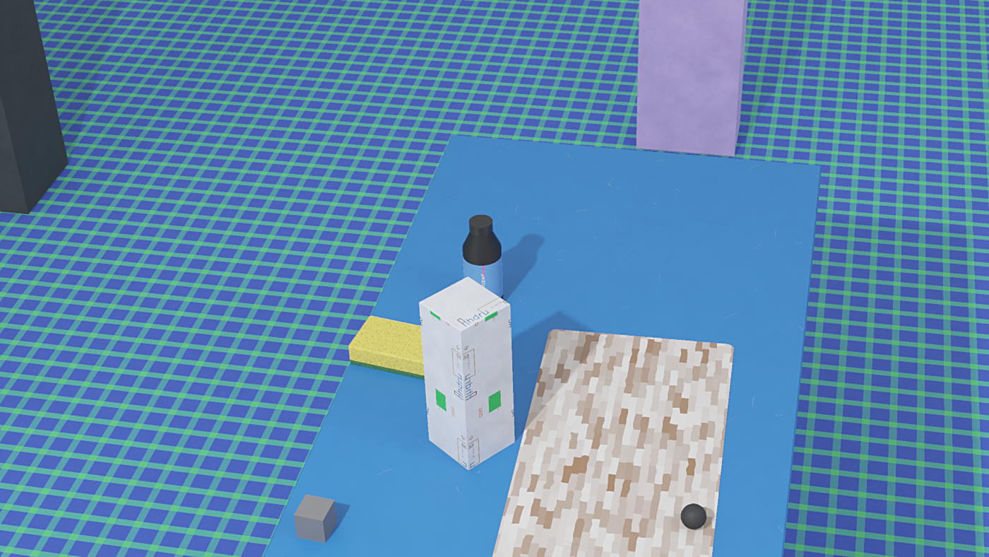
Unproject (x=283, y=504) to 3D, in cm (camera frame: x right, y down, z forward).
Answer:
(-34.9, 37.3, 272.7)

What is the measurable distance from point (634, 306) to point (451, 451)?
36.2cm

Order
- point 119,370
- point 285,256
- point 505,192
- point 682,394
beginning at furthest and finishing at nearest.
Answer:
point 285,256 → point 119,370 → point 505,192 → point 682,394

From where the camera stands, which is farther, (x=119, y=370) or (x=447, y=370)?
(x=119, y=370)

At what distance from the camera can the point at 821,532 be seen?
2635mm

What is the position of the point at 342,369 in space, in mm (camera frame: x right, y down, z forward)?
(-277, 166, 3009)

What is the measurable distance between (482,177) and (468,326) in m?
0.65

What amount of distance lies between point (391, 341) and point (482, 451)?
0.726ft

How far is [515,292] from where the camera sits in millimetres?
2147

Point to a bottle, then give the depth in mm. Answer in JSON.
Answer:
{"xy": [483, 254], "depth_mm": 2061}

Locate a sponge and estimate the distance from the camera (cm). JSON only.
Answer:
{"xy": [388, 347], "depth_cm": 201.6}

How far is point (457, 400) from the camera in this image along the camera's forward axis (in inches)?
71.90

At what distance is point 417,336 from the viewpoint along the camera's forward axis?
6.667 ft

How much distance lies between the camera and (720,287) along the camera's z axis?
214.3cm

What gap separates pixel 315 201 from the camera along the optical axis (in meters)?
3.47

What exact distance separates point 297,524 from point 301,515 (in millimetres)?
15

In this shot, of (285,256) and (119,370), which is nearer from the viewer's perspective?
(119,370)

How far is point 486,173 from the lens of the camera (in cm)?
238.4

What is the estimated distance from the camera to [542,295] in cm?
214.1
